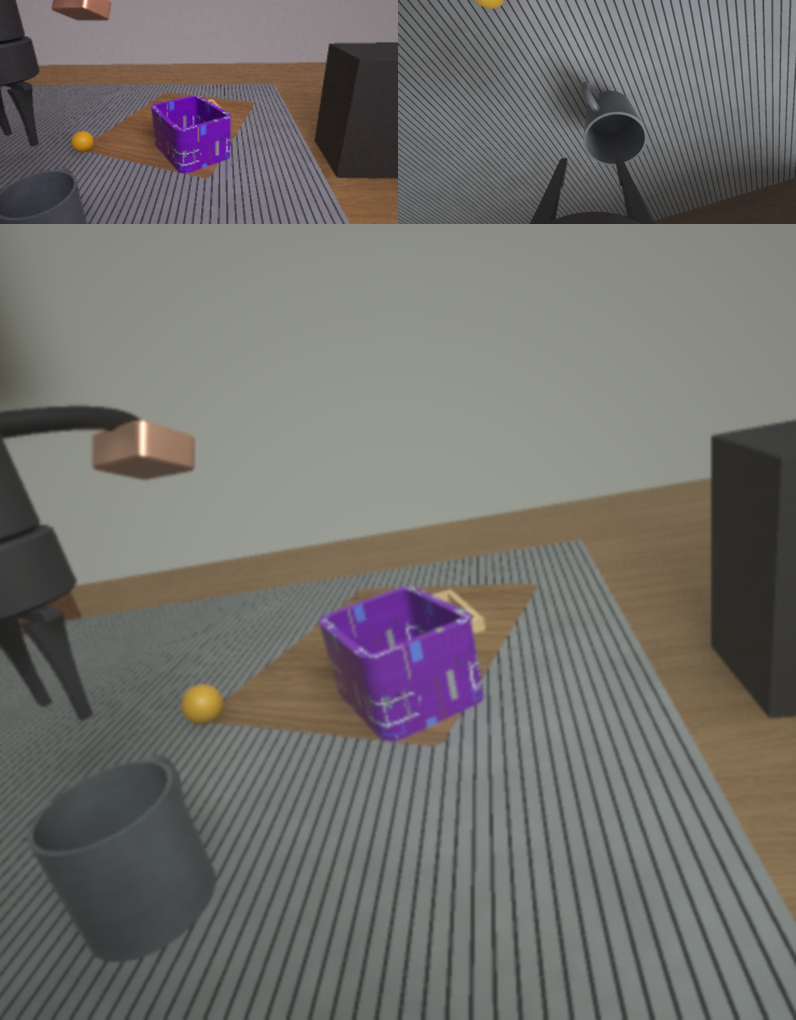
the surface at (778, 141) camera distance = 31.5 cm
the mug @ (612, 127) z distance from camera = 28.8 cm
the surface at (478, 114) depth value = 27.4 cm
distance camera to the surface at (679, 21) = 22.3 cm
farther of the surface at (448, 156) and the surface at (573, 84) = the surface at (448, 156)
